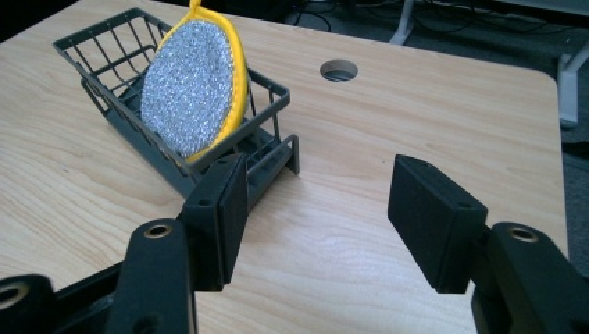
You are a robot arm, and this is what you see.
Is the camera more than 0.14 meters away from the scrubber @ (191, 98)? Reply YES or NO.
YES
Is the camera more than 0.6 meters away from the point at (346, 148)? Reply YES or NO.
NO
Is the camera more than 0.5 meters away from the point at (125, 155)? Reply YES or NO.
NO
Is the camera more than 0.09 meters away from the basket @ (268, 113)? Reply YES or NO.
YES
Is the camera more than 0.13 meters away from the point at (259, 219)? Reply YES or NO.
YES
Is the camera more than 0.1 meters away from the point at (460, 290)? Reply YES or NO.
NO
